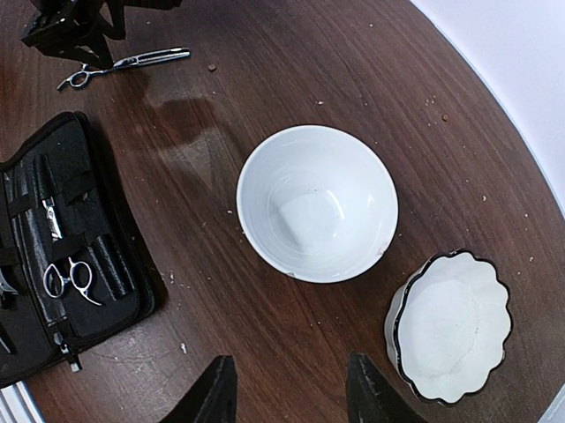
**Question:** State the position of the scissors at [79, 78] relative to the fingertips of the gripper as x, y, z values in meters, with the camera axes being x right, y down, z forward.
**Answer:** (-0.247, -0.210, 0.181)

